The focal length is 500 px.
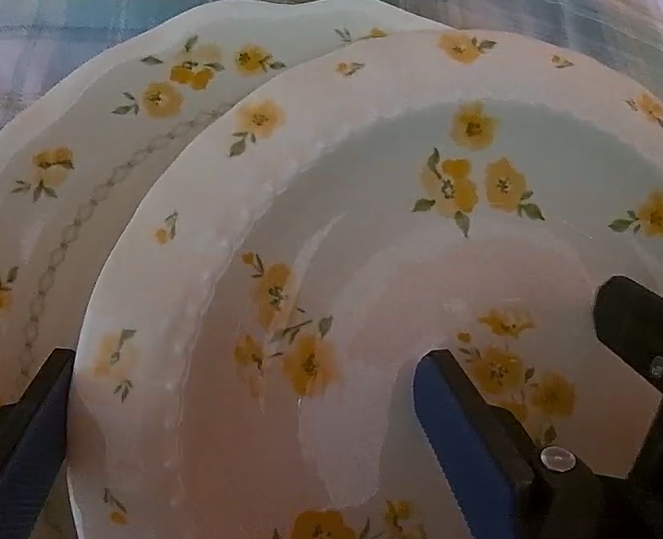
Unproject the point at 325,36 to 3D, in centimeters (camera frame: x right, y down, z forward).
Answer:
(0.0, -6.5, 12.9)

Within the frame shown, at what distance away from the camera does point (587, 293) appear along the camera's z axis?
0.446 ft

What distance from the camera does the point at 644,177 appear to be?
0.13 metres

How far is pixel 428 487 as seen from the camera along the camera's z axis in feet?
0.40

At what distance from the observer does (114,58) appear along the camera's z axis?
0.11 meters

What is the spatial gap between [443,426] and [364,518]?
3.6 centimetres

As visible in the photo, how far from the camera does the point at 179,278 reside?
0.10 metres

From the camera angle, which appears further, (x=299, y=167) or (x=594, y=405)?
(x=594, y=405)

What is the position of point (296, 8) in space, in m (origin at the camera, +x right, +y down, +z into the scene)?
(-0.008, -0.072, 0.124)

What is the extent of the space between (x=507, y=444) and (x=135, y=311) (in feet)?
0.25

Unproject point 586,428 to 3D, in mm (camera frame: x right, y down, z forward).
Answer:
(76, 47, 129)

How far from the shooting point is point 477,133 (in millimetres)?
126

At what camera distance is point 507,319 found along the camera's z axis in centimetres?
13.4

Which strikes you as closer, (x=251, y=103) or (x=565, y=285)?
(x=251, y=103)

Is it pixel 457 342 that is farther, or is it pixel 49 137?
pixel 457 342

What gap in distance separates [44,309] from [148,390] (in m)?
0.04

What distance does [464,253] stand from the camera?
0.13m

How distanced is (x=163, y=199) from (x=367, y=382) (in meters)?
0.07

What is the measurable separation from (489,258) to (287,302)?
58mm

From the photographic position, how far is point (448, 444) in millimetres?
99

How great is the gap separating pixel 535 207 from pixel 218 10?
105 millimetres
